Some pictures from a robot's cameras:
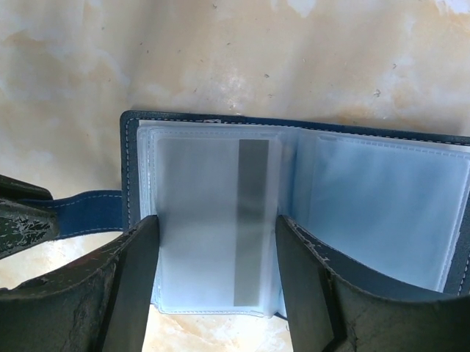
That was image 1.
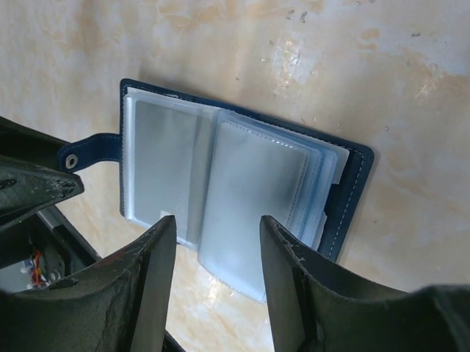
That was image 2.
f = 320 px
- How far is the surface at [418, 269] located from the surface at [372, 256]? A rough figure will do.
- roughly 19 mm
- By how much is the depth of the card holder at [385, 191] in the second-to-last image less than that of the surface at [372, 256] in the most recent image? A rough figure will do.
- 23 mm
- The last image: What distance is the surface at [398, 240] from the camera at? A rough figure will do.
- roughly 139 mm
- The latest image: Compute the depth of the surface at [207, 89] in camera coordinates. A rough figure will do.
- roughly 184 mm
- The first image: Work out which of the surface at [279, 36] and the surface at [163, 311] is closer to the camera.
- the surface at [279, 36]
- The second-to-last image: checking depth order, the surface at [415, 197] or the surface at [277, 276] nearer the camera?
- the surface at [415, 197]
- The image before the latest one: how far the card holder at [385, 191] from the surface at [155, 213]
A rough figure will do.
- roughly 100 mm
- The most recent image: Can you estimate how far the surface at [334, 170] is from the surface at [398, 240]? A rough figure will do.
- roughly 41 mm
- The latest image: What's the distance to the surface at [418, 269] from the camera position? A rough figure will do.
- roughly 136 mm
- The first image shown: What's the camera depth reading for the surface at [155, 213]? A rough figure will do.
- roughly 150 mm
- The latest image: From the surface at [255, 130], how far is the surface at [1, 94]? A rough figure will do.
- roughly 397 mm
